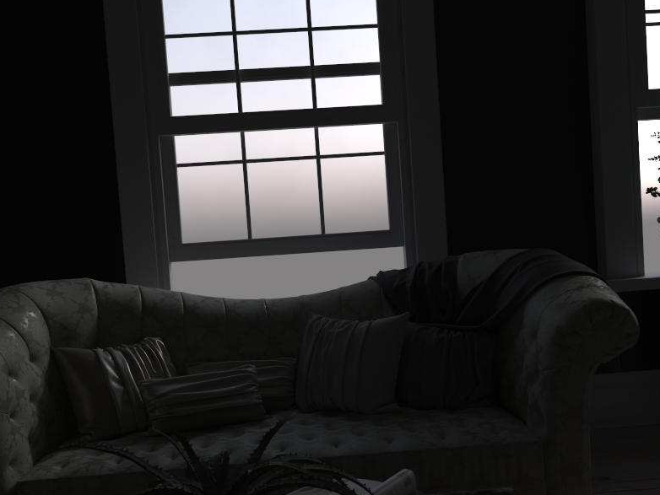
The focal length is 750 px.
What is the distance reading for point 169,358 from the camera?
3555 millimetres

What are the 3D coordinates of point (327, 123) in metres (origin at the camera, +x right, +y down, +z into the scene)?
(-0.01, -0.71, 4.32)

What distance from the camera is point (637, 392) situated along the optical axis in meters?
4.49

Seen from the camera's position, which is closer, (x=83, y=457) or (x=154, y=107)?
(x=83, y=457)

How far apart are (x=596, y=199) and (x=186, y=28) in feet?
8.47

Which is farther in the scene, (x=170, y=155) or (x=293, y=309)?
(x=170, y=155)

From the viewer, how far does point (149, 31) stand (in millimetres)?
4275

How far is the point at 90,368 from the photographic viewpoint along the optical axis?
3.29 meters

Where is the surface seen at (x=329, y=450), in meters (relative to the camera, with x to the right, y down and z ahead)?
(0.00, 0.78, 2.82)

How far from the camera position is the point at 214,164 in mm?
4364

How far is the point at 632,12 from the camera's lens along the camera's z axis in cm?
440

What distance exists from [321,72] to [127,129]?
1.14 metres

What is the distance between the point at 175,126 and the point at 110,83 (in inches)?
16.4

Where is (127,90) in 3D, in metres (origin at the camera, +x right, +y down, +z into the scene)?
(-1.13, -0.87, 4.24)

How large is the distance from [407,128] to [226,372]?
184 cm

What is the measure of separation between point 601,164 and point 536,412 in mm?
1994

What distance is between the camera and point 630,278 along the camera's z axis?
4252mm

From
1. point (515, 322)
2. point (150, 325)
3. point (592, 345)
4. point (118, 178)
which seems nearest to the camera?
point (592, 345)

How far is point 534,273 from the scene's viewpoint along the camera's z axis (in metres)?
3.25

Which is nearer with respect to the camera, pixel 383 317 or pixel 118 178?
pixel 383 317

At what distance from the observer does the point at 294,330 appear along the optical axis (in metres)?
3.74

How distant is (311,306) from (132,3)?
198 cm

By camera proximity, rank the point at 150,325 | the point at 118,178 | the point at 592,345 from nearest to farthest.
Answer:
the point at 592,345 → the point at 150,325 → the point at 118,178
